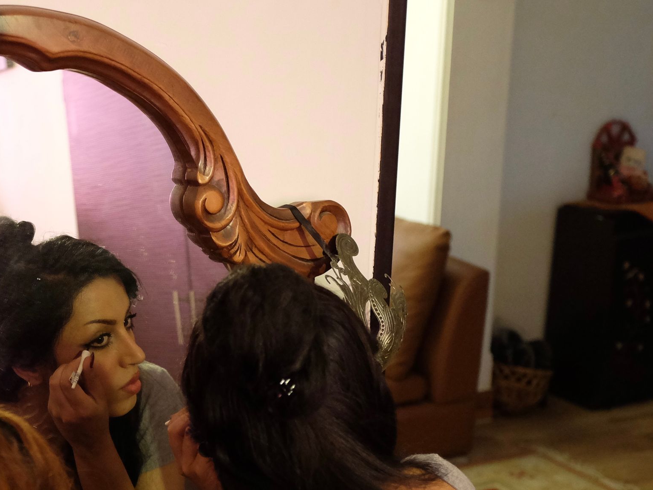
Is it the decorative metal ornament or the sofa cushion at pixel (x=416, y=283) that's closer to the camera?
The decorative metal ornament.
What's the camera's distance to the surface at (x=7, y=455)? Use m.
1.61 m.
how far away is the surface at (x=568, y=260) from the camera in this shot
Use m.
5.72 m.
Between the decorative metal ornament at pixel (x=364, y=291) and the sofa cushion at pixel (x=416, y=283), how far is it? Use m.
2.96 m.
